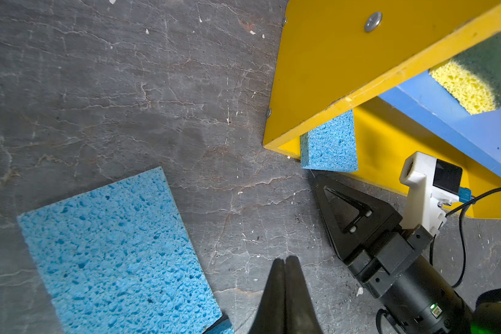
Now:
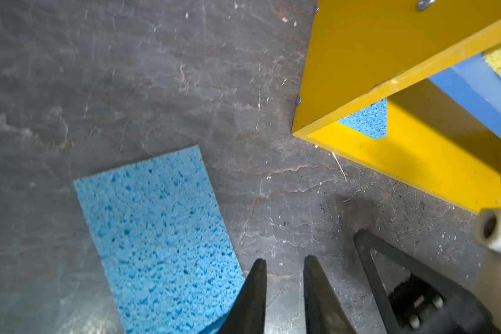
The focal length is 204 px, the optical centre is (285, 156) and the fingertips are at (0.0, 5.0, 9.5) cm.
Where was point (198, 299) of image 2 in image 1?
[164, 328]
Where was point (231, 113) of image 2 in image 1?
[198, 129]
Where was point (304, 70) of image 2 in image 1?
[274, 82]
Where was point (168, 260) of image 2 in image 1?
[130, 291]
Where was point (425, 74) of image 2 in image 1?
[374, 92]
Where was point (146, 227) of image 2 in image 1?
[104, 258]
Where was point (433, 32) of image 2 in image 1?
[378, 54]
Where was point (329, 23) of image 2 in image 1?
[295, 36]
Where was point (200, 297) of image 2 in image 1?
[166, 325]
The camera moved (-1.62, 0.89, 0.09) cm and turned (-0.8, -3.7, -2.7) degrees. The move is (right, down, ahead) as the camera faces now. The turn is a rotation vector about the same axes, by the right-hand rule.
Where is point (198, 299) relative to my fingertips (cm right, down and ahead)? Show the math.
Same point in image 1: (164, 328)
Lens distortion: small
With the camera's turn undone = (164, 328) rotated by (0.8, 3.7, 2.7) degrees = (175, 312)
Disparity in x = 175 − 198 = -23 px
Pixels from centre = 175 − 285 = -110 px
Depth = (focal length × move right − pixels from centre × move ahead) ÷ disparity = (204 × (-1.62) − (-110) × 0.09) ÷ (-23) = (-330.48 − (-9.9)) ÷ (-23) = -320.58 ÷ (-23) = 13.9 cm
Right of the camera ≈ -6.0 cm
Down from the camera ≈ 9.2 cm
From the fingertips = (right, down, depth) − fingertips = (-6.0, 9.2, 13.9) − (0.0, 5.0, 9.5) = (-6.0, 4.2, 4.4) cm
Between the fingers? no
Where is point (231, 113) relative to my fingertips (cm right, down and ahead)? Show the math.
Same point in image 1: (198, 129)
Lens distortion: small
With the camera's turn undone = (198, 129) rotated by (0.8, 3.7, 2.7) degrees = (214, 123)
Disparity in x = 214 − 231 = -17 px
Pixels from centre = 214 − 285 = -71 px
Depth = (focal length × move right − pixels from centre × move ahead) ÷ disparity = (204 × (-1.62) − (-71) × 0.09) ÷ (-17) = (-330.48 − (-6.39)) ÷ (-17) = -324.09 ÷ (-17) = 19.1 cm
Right of the camera ≈ -5.1 cm
Down from the camera ≈ -3.7 cm
From the fingertips = (right, down, depth) − fingertips = (-5.1, -3.7, 19.1) − (0.0, 5.0, 9.5) = (-5.1, -8.7, 9.6) cm
Between the fingers? no
